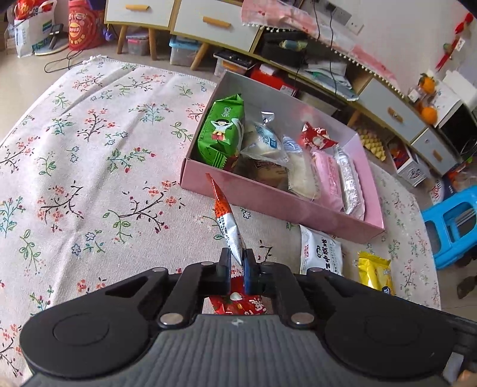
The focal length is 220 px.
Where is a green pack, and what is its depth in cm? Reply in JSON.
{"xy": [219, 140], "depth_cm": 19.0}
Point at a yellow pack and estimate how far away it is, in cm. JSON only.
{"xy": [375, 269], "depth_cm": 19.9}
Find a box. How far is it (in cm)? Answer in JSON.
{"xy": [410, 165], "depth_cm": 104.2}
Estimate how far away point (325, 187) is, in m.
0.25
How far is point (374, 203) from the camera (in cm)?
26.3
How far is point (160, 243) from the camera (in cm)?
18.3
